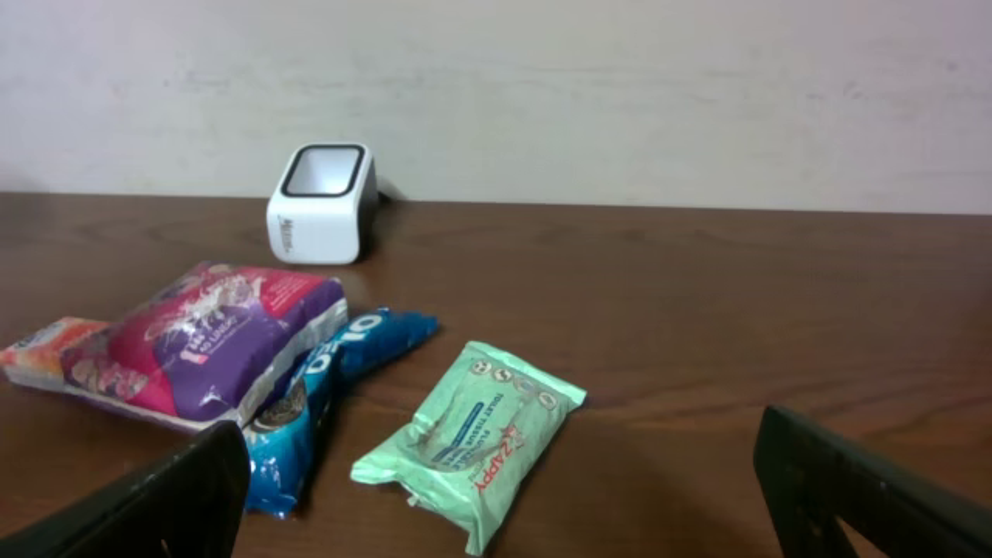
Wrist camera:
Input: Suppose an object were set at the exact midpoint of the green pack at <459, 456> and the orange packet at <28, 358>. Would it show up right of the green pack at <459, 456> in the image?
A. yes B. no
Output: B
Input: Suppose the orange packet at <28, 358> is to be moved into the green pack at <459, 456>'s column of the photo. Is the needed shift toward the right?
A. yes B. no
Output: A
